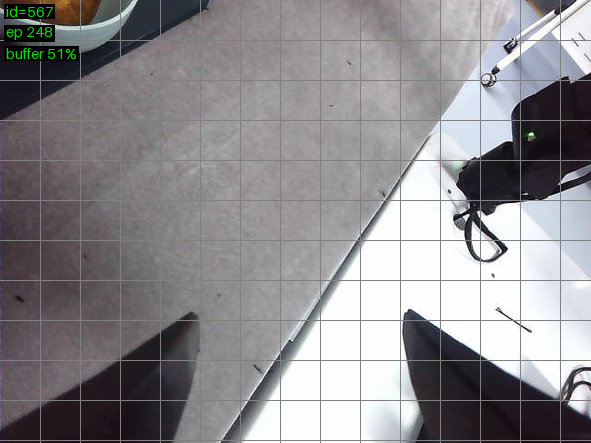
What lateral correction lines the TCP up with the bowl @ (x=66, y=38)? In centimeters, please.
Left 15.3 centimetres
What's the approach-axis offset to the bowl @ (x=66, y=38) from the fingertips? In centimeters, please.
18.9 centimetres
